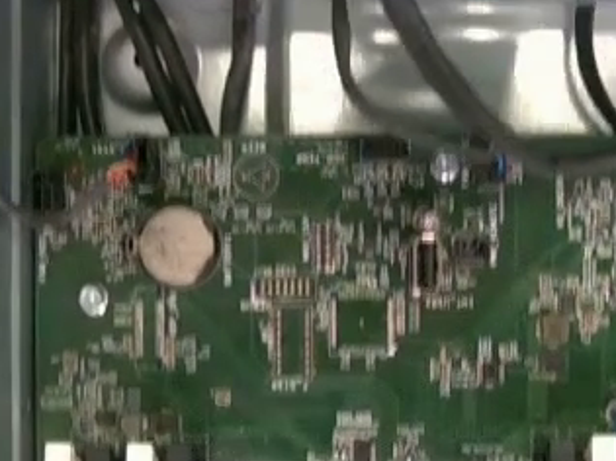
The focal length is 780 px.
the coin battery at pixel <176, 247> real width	2 cm
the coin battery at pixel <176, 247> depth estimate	20 cm
